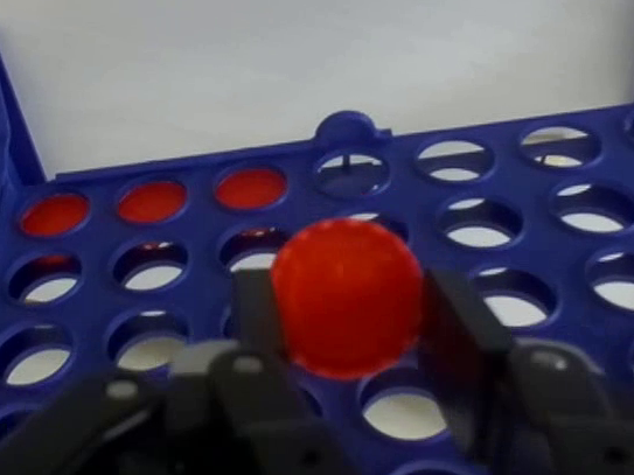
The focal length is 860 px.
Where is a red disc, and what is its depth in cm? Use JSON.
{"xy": [347, 294], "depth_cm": 17.0}
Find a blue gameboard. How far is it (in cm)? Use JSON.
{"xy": [556, 256], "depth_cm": 25.1}
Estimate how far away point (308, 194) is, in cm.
28.9
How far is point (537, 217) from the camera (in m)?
0.265
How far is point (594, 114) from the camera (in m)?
0.294
